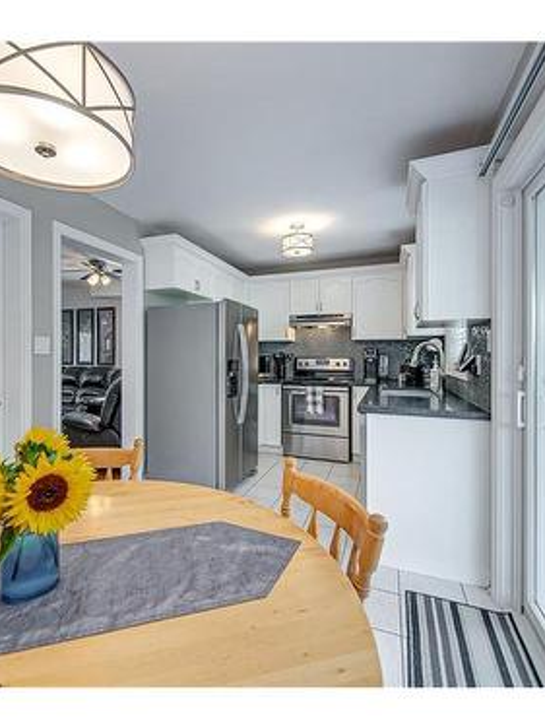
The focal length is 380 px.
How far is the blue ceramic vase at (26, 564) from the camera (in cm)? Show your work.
Endpoints: (28, 533), (28, 601)
Physical size ≈ 12.6 cm
Size in pixels = 601 − 533 = 68 px
Depth = focal length × physical size ÷ size in pixels = 380 × 12.6 ÷ 68 = 70.4 cm
